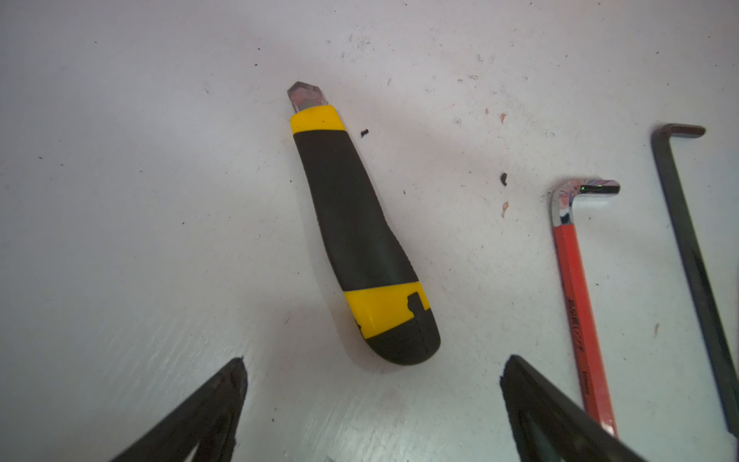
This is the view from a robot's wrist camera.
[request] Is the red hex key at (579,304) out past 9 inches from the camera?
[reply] no
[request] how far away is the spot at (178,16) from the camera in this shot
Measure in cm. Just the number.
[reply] 16.4
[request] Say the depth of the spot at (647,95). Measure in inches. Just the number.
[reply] 8.3
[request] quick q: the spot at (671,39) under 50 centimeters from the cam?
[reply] yes
